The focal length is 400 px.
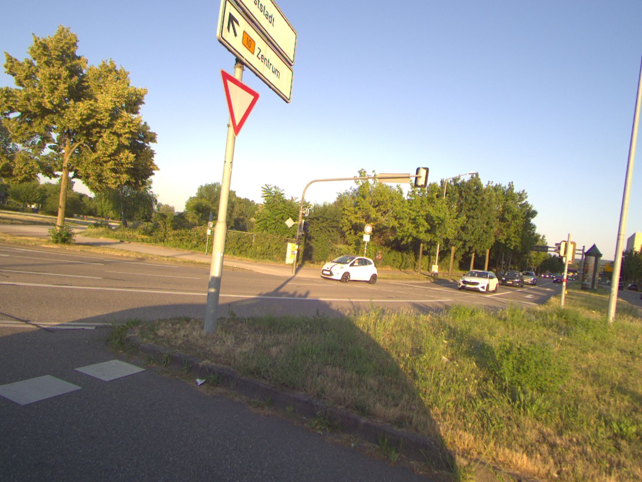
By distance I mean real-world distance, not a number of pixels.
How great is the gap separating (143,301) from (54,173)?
17.2 m

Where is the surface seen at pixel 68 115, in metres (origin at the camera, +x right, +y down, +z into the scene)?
(-11.69, -5.56, 18.49)

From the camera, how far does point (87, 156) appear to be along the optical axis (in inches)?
795

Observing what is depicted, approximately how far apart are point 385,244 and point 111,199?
32722 millimetres

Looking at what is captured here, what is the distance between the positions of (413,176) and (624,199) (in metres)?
8.86

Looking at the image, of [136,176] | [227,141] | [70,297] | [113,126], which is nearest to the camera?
[227,141]

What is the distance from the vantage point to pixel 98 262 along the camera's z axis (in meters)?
15.9

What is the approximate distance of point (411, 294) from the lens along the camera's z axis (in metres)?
18.5

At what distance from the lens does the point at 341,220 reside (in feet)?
110

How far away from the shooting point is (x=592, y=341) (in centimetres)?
779

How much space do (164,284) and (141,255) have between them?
1096 centimetres

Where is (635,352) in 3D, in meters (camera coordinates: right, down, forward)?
(6.21, 2.12, 7.73)

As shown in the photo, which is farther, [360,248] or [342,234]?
[342,234]

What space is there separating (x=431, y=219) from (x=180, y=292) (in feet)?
88.7

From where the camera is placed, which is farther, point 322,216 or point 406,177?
point 322,216

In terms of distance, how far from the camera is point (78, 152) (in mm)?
21979

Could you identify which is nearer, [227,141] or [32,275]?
[227,141]

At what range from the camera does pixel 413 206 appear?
35325 millimetres

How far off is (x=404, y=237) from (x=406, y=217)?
2.33 metres

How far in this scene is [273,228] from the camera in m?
32.1

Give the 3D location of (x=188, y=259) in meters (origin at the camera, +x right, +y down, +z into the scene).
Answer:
(-7.59, 1.01, 22.75)

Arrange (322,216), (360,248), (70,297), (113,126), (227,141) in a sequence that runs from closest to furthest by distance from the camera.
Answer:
(227,141) < (70,297) < (113,126) < (322,216) < (360,248)

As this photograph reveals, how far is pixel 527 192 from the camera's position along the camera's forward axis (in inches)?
2228
